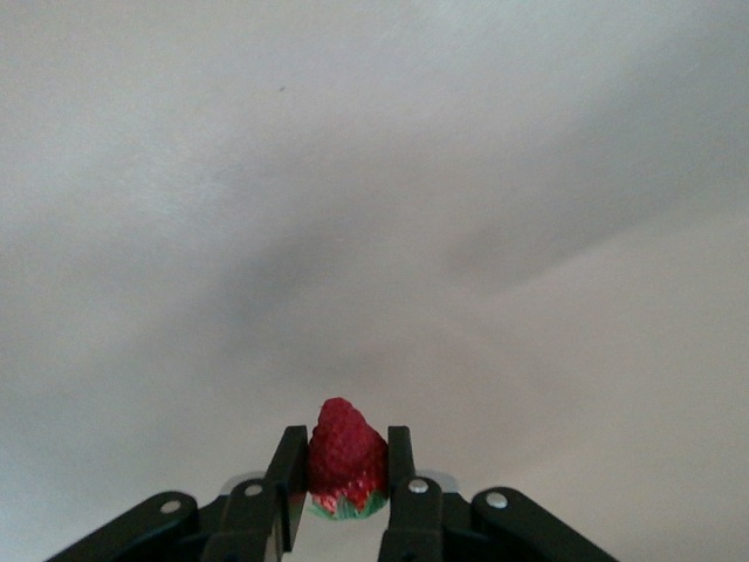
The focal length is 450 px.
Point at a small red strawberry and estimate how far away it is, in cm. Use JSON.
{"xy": [346, 467], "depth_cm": 14.1}
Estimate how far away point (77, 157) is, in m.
0.237
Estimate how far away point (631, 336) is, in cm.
25.8
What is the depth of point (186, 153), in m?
0.232
